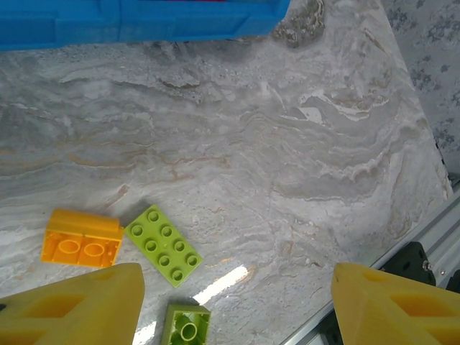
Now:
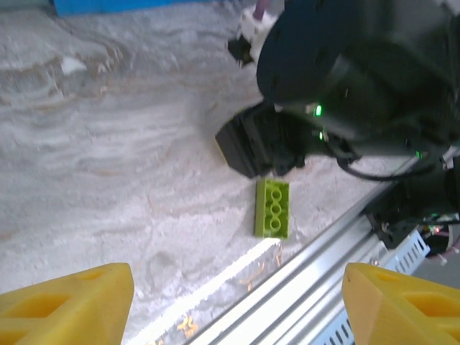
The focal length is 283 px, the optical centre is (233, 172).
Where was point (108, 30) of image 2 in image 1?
out of view
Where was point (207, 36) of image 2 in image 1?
[125, 88]
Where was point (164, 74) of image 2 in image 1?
[45, 144]
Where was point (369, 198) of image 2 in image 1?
[326, 311]
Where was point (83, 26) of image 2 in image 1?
out of view
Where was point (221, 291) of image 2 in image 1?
out of view
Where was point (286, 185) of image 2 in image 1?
[206, 315]
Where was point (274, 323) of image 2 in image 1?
out of view
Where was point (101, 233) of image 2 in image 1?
out of view
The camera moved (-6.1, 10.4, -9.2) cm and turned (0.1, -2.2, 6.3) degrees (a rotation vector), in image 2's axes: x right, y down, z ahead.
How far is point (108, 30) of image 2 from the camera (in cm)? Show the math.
Same point in image 1: out of view, so can't triangulate
Depth ≈ 29.7 cm
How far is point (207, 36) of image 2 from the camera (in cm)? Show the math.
Same point in image 1: (125, 88)
Lens distortion: small
Without the rotation = (125, 88) rotated by (-0.1, 2.2, -6.3) degrees = (129, 101)
Disparity in x = 129 − 207 = -78 px
Pixels from centre = 129 − 233 = -104 px
Depth = (focal length × move right − pixels from centre × move ahead) ÷ disparity = (283 × (-6.1) − (-104) × (-9.2)) ÷ (-78) = (-1726.3 − 956.8) ÷ (-78) = -2683.1 ÷ (-78) = 34.4 cm
